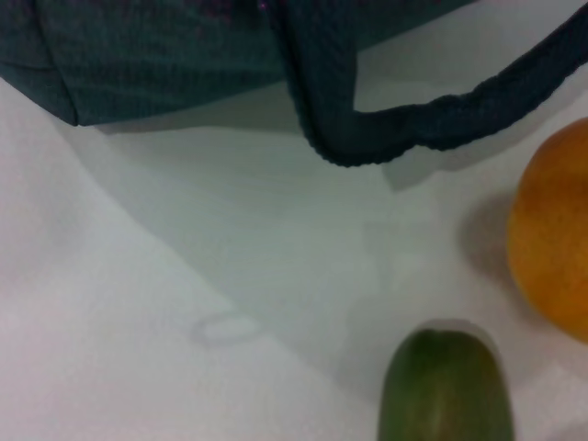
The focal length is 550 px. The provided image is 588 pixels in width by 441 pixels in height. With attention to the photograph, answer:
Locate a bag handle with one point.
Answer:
[412, 130]

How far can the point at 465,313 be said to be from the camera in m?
0.22

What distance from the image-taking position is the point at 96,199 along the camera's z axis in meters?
0.23

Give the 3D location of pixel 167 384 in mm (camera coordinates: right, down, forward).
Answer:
(-52, 64, 219)

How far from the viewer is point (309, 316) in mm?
220

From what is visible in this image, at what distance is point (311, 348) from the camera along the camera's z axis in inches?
8.60

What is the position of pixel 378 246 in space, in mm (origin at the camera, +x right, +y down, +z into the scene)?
(31, 10, 224)

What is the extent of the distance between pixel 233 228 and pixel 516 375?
123 mm

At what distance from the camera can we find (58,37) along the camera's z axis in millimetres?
150

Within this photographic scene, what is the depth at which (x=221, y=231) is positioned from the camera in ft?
0.75

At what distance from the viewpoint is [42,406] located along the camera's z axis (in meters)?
0.22

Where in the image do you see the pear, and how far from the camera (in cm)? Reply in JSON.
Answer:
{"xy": [555, 248], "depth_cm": 15.9}

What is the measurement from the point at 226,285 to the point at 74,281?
0.06 meters

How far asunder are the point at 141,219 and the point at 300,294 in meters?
0.07

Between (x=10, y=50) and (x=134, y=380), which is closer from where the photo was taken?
(x=10, y=50)

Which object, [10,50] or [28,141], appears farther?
[28,141]

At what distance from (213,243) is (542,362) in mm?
136

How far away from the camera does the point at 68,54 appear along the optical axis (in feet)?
0.53
